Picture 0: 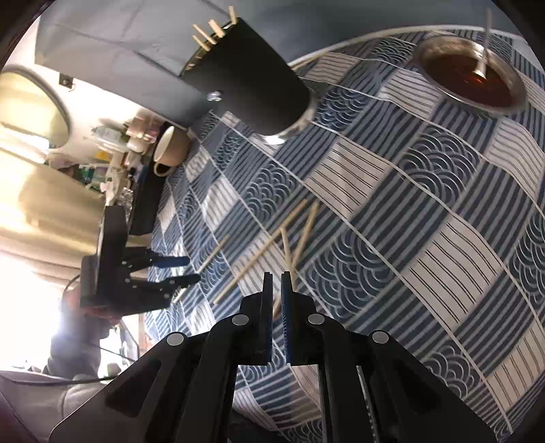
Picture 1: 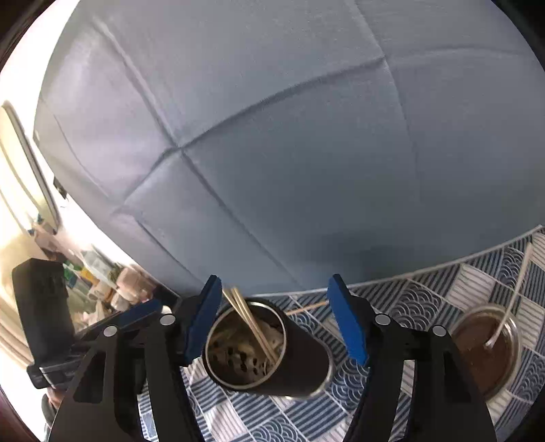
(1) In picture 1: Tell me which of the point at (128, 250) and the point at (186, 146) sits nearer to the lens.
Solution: point at (186, 146)
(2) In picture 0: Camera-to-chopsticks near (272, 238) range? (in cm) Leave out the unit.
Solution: 24.8
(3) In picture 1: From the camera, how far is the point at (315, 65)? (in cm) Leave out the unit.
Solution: 11.8
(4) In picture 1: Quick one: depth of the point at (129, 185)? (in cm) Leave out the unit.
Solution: 24.8
